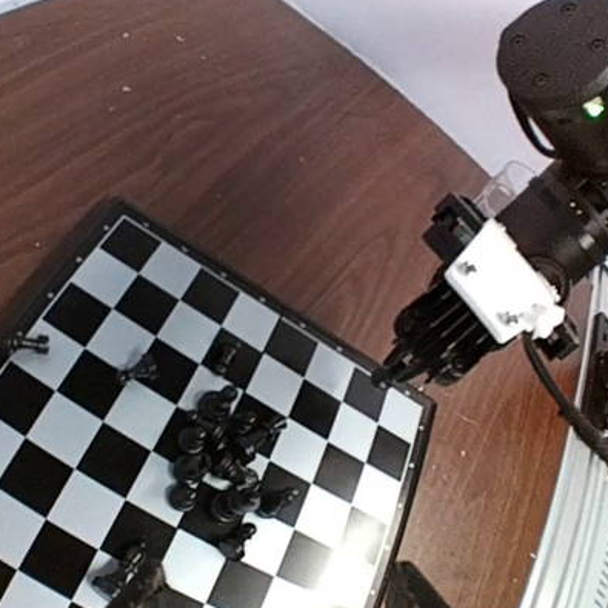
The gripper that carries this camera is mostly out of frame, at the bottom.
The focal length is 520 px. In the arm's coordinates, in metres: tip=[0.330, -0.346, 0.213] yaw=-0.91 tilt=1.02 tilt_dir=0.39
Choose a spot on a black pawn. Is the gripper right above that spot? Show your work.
Black pawn: pixel (276, 502)
Going straight down, the gripper lands at: (132, 586)
Error right in the picture ≈ 0.073 m
Error up in the picture ≈ 0.053 m
Picture right, in the arm's axes = (cos(yaw), sin(yaw)) = (cos(-0.91), sin(-0.91)) = (0.614, -0.790)
Picture up, in the arm's axes = (-sin(yaw), cos(yaw)) = (0.790, 0.614)
Move = error right · picture right + error up · picture up = 0.073 · (0.614, -0.790) + 0.053 · (0.790, 0.614) = (0.087, -0.025) m
Target = tip + move = (0.330, -0.346) + (0.087, -0.025) = (0.417, -0.371) m
Length of the move = √(0.087² + (-0.025)²) = 0.091 m
Lined up (within 0.02 m)? 0.091 ≥ 0.02, so no
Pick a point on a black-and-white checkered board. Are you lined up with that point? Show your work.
Black-and-white checkered board: pixel (46, 476)
Going straight down, the gripper lands at: (132, 586)
Error right in the picture ≈ -0.053 m
Error up in the picture ≈ 0.053 m
Picture right, in the arm's axes = (cos(yaw), sin(yaw)) = (cos(-0.91), sin(-0.91)) = (0.614, -0.790)
Picture up, in the arm's axes = (-sin(yaw), cos(yaw)) = (0.790, 0.614)
Move = error right · picture right + error up · picture up = -0.053 · (0.614, -0.790) + 0.053 · (0.790, 0.614) = (0.009, 0.074) m
Target = tip + move = (0.330, -0.346) + (0.009, 0.074) = (0.339, -0.272) m
Length of the move = √(0.009² + 0.074²) = 0.075 m
Lined up (within 0.02 m)? 0.075 ≥ 0.02, so no
